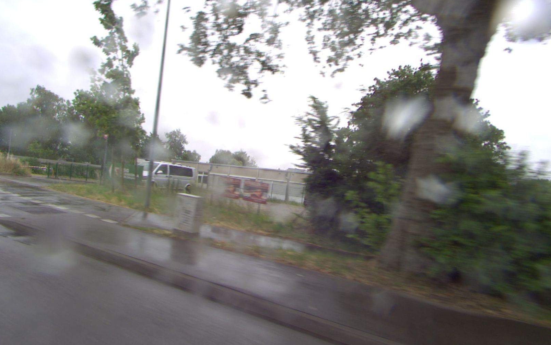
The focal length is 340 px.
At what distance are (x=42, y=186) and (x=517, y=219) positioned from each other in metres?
16.8

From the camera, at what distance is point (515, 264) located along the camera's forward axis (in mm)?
5520

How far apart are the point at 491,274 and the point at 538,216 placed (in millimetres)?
1042

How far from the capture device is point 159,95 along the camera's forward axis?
38.9 feet

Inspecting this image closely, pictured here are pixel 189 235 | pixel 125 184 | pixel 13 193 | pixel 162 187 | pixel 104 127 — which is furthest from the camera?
pixel 125 184

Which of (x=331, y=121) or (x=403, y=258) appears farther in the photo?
(x=331, y=121)

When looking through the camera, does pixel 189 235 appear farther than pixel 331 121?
No

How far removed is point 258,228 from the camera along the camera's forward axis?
11469 mm

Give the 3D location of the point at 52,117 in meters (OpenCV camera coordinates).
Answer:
(-45.01, -10.60, 66.47)

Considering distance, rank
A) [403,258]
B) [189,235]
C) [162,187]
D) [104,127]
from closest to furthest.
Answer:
[403,258] < [189,235] < [104,127] < [162,187]

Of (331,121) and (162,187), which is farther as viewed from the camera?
(162,187)

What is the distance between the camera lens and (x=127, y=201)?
41.7 ft

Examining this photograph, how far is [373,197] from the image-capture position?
36.8 feet

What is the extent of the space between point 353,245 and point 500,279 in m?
6.14

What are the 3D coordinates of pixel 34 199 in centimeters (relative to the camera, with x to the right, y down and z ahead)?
(-803, 87, 1083)

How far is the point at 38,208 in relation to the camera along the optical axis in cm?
937

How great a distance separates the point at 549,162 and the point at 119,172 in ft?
58.1

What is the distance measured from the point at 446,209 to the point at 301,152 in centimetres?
755

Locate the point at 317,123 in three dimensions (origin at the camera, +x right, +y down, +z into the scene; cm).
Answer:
(156, -176, 1286)

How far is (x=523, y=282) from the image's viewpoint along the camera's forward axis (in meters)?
5.96

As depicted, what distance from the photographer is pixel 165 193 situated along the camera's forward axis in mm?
16337

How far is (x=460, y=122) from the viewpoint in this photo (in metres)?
5.98

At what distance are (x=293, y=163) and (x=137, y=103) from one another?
798 cm
